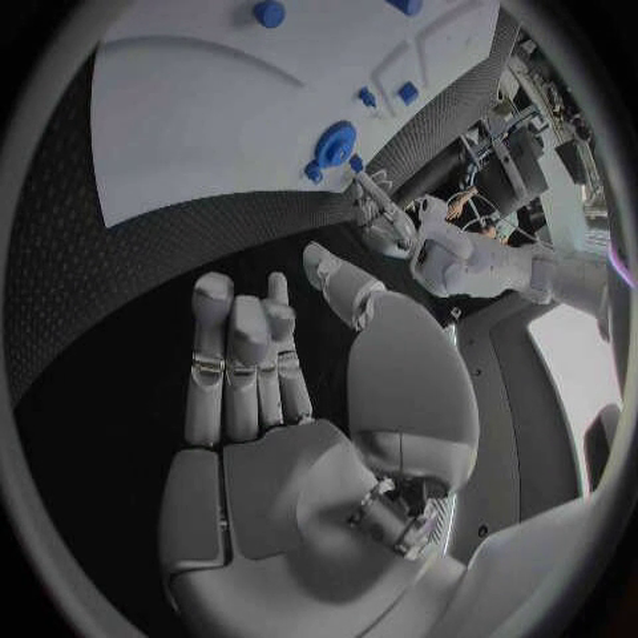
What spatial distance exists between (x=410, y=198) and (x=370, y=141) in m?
1.60

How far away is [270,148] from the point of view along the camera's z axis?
0.467 ft

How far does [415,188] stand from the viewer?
4.388ft

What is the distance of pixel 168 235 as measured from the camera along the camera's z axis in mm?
138

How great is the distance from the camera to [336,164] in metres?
0.20

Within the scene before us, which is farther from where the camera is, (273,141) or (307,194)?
(307,194)

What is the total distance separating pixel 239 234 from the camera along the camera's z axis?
0.24m

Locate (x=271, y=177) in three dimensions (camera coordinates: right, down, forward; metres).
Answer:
(-0.049, -0.132, 0.182)

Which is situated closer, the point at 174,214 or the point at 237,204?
the point at 174,214

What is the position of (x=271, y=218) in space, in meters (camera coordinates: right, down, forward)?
(-0.068, -0.130, 0.270)

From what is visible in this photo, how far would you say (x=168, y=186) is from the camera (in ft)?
0.32

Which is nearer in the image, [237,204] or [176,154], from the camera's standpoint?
[176,154]

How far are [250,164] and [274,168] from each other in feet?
0.12

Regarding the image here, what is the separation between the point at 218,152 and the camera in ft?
0.36

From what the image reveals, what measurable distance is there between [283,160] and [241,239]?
0.13 meters

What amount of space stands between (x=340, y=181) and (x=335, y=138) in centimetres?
14.9

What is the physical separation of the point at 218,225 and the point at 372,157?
298 mm

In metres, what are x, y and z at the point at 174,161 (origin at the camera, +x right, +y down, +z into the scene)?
(-0.100, -0.091, 0.087)

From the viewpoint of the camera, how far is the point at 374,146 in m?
0.25

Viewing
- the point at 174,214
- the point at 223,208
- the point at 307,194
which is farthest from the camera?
the point at 307,194

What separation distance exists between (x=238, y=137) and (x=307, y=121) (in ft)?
0.24

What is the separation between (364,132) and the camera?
201mm

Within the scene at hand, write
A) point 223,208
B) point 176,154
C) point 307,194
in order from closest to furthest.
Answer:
point 176,154 → point 223,208 → point 307,194
